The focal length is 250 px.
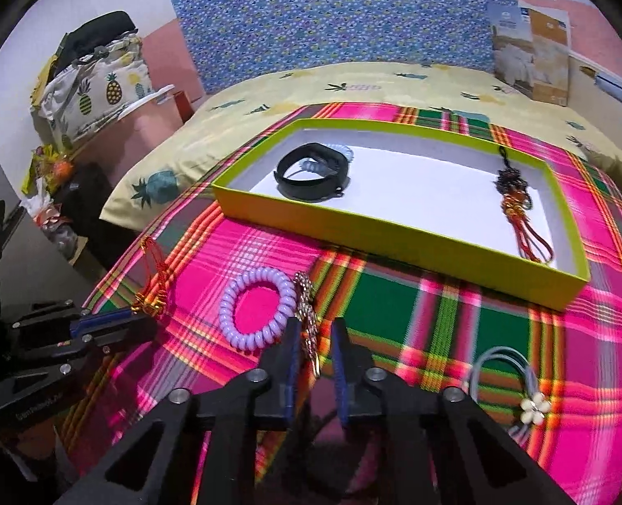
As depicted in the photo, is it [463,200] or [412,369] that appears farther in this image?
[463,200]

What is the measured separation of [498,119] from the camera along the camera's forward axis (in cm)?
47.7

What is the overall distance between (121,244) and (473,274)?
45.09 inches

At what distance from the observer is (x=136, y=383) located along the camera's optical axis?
0.395 ft

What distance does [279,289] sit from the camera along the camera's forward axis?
139 mm

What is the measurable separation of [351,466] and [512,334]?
10.9 centimetres

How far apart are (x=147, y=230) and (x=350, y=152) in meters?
0.23

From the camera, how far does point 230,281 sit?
164mm

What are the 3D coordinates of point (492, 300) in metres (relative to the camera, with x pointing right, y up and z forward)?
(0.106, -0.027, 0.120)

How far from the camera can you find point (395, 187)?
0.20 m

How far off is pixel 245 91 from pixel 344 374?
1244mm

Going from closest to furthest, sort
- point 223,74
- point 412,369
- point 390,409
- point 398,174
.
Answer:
point 390,409 → point 412,369 → point 398,174 → point 223,74

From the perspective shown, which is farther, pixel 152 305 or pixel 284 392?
pixel 152 305

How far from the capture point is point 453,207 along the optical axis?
173 mm

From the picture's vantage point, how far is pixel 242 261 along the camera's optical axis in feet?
0.57

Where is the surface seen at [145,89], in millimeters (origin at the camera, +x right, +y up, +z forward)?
(-685, 682, 719)

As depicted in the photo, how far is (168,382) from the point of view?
12.0cm

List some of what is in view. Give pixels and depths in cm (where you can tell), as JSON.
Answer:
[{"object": "dark knotted charm", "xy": [513, 192], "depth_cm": 16.2}, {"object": "purple spiral hair tie", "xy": [249, 336]}, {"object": "rhinestone hair clip", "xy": [307, 303], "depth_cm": 13.5}, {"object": "yellow-green box", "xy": [398, 241], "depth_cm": 13.5}, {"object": "flower hair tie", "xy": [536, 406]}]
